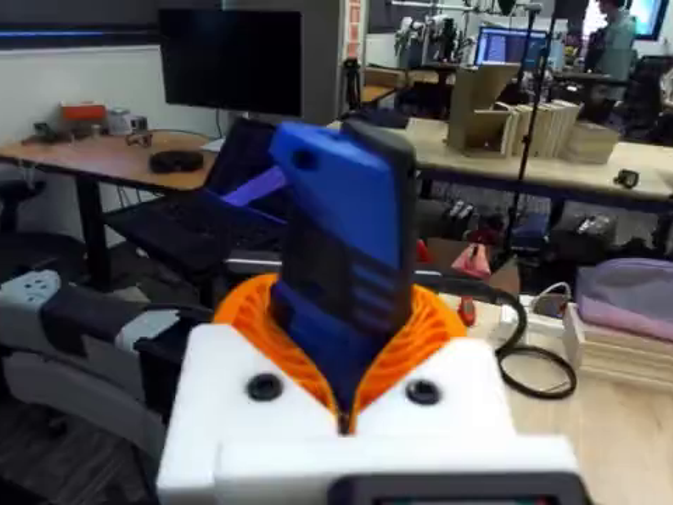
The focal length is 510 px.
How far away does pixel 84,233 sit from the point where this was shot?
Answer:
2484 millimetres.
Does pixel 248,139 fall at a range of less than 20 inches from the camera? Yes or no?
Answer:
No.
